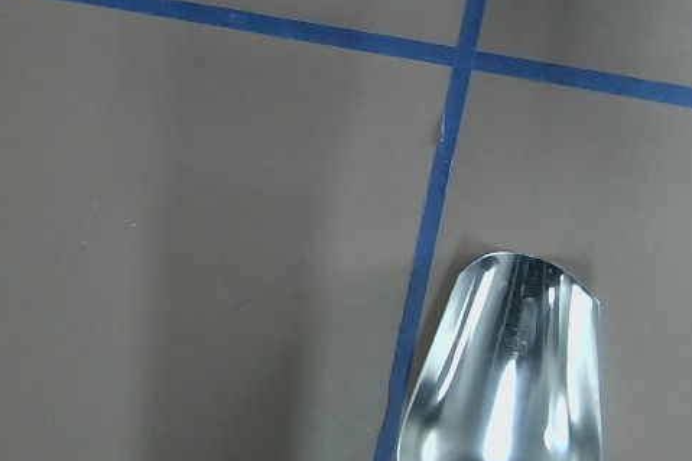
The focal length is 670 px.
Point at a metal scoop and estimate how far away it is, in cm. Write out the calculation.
Position in the image: (503, 412)
Edge pixels: (408, 408), (600, 408)
Span in pixels = 600 - 408 = 192 px
True span ≈ 9.6 cm
Depth = focal length · true span / span in pixels = 670 · 9.6 / 192 = 33.5 cm
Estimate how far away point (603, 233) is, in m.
0.35
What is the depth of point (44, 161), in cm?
36.6
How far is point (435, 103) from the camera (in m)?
0.35
